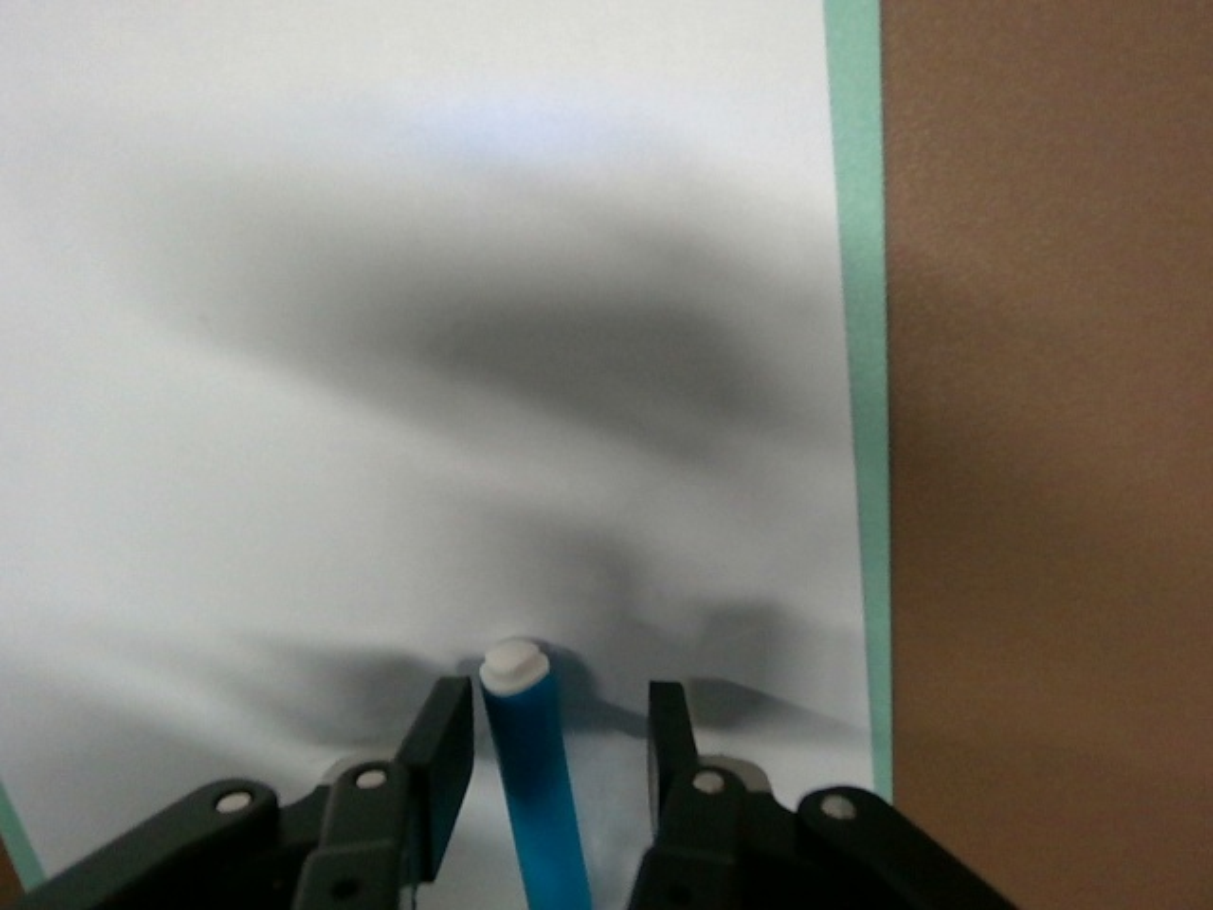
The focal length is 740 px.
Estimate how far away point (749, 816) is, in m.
0.111
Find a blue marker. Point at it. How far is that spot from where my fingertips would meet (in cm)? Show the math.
Where the fingertips would meet: at (562, 725), depth ≈ 16.4 cm
Blue marker: at (535, 806), depth ≈ 15.8 cm
Forward = object depth - fingertip depth = 15.8 - 16.4 = -0.6 cm
Right of the fingertips ≈ -0.6 cm
Down from the fingertips ≈ 1.6 cm
Straight-line distance = sqrt(forward^2 + right^2 + down^2) = sqrt((-0.6)^2 + (-0.6)^2 + 1.6^2) = 1.8 cm
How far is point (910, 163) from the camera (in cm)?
13.7
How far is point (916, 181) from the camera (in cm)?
13.7
